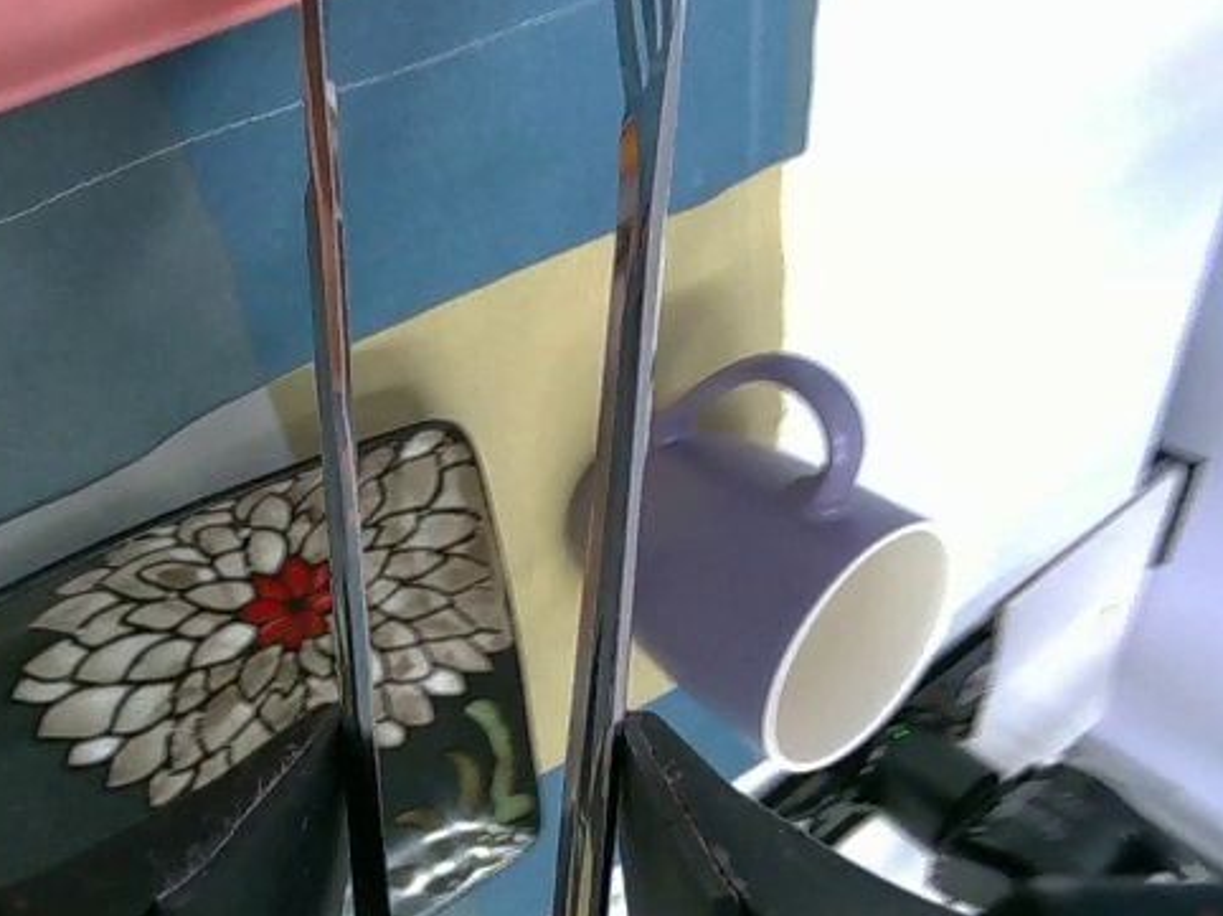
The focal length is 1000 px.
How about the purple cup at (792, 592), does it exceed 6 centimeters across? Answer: yep
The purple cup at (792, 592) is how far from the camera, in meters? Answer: 0.256
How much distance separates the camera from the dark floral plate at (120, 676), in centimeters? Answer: 25.2
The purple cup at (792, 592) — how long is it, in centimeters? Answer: 12.0
